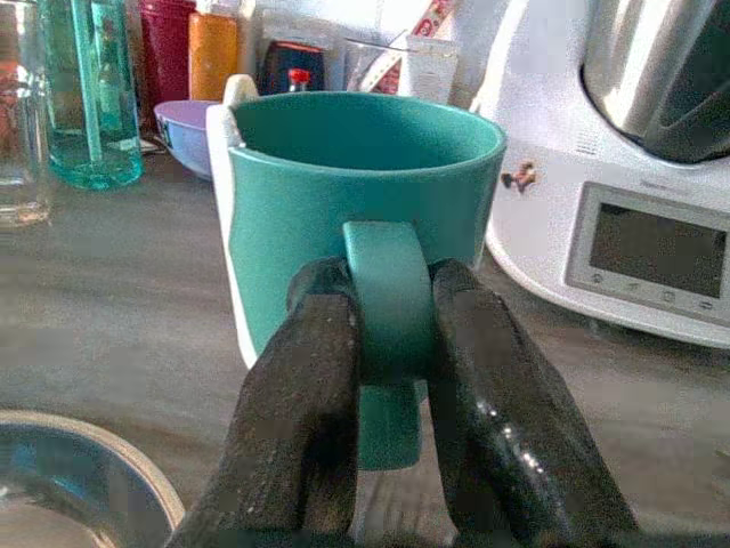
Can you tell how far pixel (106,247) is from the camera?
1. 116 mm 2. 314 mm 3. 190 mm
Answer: 2. 314 mm
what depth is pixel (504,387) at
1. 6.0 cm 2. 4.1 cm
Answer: 1. 6.0 cm
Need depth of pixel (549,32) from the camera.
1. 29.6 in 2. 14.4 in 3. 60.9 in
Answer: 2. 14.4 in
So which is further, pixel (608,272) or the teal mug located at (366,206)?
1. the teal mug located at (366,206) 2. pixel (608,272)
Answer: 2. pixel (608,272)
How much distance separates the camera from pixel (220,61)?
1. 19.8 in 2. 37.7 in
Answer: 1. 19.8 in
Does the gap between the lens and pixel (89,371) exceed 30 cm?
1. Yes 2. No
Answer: 2. No
